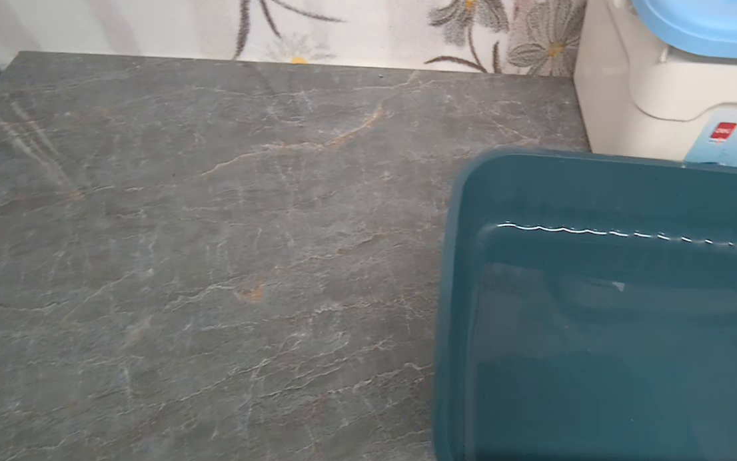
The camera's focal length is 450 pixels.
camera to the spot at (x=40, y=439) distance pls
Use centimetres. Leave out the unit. 32.6
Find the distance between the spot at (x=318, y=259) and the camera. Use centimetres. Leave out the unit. 38.0
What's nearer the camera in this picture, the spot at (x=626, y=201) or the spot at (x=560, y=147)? spot at (x=626, y=201)
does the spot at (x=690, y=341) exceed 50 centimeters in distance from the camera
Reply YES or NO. NO
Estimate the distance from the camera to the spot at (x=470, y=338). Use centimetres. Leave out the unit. 31.6
